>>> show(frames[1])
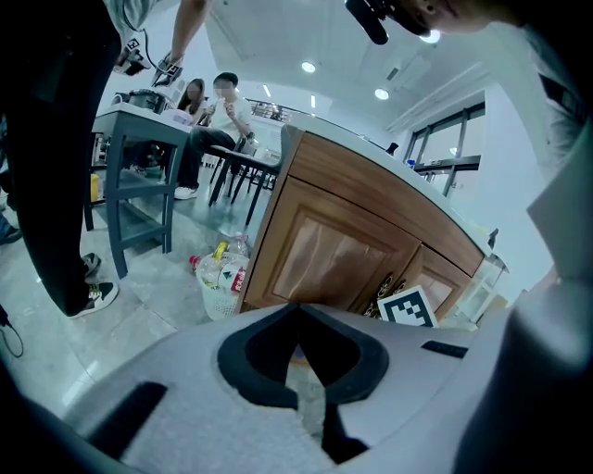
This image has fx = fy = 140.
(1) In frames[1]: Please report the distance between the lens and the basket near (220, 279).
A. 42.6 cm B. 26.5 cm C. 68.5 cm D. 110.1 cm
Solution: A
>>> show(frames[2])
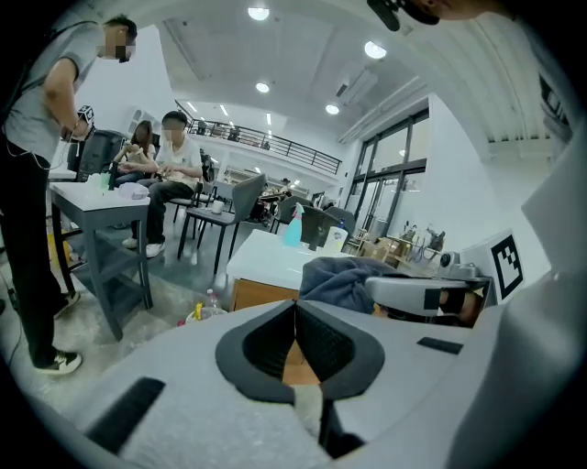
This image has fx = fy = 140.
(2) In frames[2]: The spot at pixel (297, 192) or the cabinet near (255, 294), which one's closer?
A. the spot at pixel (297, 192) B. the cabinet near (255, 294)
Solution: B
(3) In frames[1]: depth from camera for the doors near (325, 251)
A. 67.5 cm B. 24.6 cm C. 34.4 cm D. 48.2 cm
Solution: B
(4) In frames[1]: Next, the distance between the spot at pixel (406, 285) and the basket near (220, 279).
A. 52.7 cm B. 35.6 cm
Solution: A
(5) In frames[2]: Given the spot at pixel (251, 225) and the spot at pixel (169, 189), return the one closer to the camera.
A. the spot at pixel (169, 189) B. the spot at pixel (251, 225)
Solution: A
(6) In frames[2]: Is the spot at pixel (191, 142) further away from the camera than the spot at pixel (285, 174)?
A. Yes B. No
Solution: B
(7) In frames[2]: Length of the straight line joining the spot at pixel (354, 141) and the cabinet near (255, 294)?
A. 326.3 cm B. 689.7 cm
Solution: B
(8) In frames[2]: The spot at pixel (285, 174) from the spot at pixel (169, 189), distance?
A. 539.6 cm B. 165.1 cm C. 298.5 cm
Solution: A
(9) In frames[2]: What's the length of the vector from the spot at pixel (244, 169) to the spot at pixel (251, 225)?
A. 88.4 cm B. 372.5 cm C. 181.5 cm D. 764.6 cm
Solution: B
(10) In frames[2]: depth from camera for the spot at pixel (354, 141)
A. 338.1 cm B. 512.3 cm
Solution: B
